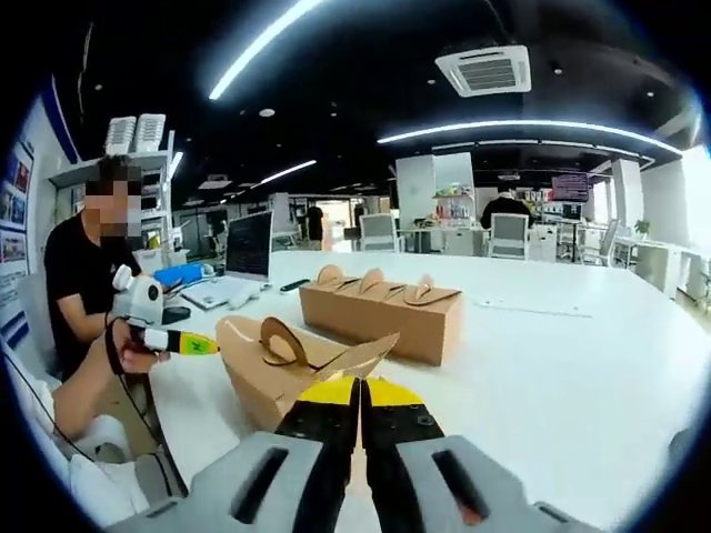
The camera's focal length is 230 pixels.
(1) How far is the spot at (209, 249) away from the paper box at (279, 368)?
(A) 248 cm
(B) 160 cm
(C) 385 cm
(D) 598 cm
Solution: D
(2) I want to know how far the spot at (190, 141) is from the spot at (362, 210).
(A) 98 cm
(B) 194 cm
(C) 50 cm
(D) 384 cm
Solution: D
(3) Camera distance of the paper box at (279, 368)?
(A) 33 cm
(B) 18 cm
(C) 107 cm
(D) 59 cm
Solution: B
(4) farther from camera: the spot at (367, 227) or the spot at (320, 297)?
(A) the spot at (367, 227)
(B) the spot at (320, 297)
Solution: A
